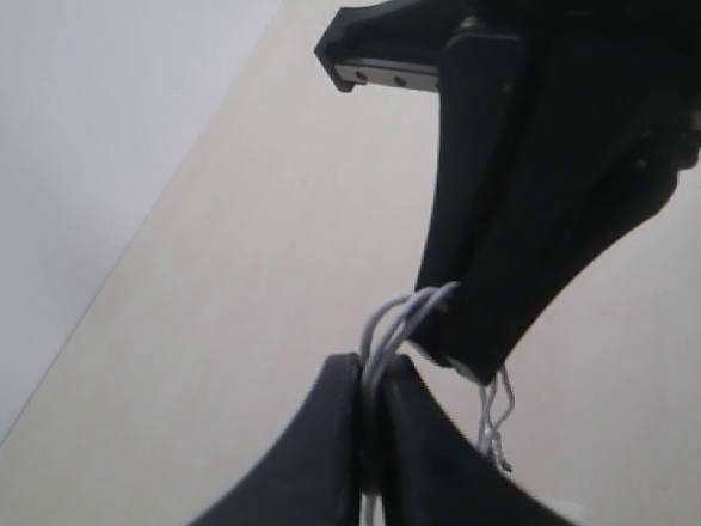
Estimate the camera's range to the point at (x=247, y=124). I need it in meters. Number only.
0.858
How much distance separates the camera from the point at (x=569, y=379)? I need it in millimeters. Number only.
515
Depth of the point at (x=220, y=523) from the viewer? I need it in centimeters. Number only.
6.6
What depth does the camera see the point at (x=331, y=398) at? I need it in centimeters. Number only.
9.7
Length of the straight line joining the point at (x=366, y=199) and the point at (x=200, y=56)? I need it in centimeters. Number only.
35.8
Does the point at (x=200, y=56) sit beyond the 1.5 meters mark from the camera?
no
